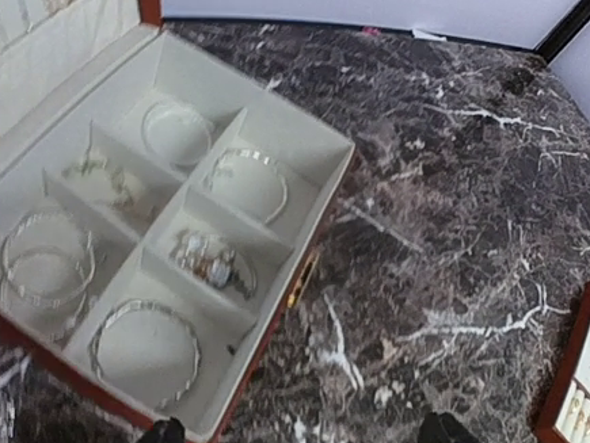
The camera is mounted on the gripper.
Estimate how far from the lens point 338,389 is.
approximately 11.7 inches

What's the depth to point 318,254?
approximately 13.6 inches

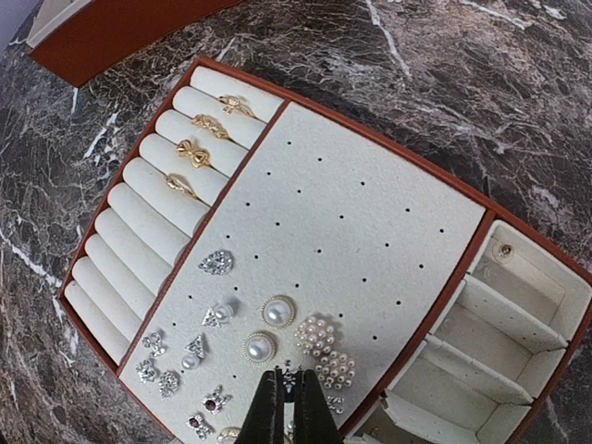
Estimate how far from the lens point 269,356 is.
approximately 4.2 inches

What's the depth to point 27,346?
approximately 7.0 inches

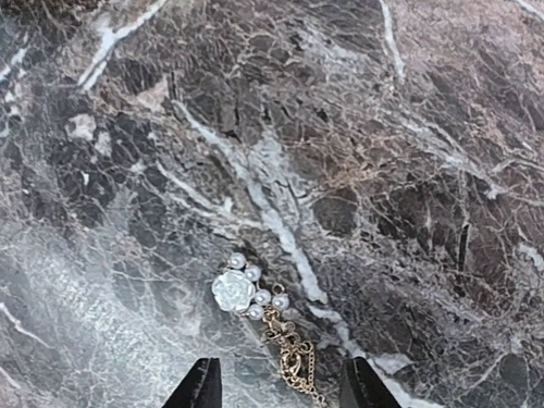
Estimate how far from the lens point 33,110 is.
approximately 5.8 inches

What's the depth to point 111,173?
approximately 5.5 inches

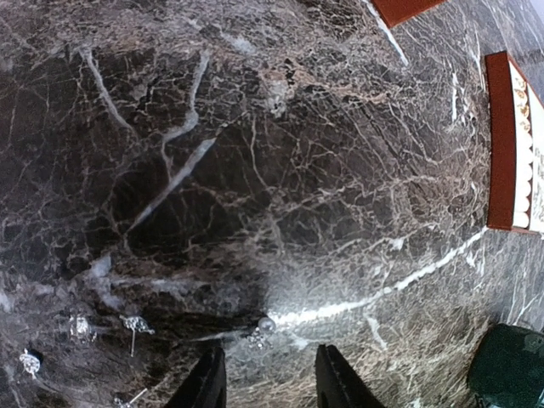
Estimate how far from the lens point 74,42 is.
approximately 3.0 inches

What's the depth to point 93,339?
approximately 3.4 inches

